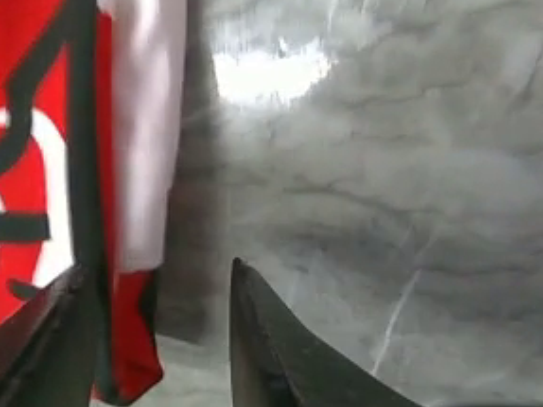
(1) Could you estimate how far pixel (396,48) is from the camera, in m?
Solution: 0.139 m
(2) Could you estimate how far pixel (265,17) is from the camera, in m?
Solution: 0.146 m
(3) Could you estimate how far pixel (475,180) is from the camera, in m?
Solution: 0.143 m
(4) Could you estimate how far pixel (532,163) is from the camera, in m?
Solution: 0.138 m
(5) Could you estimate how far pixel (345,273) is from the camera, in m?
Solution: 0.162 m
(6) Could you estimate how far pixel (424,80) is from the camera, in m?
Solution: 0.139 m
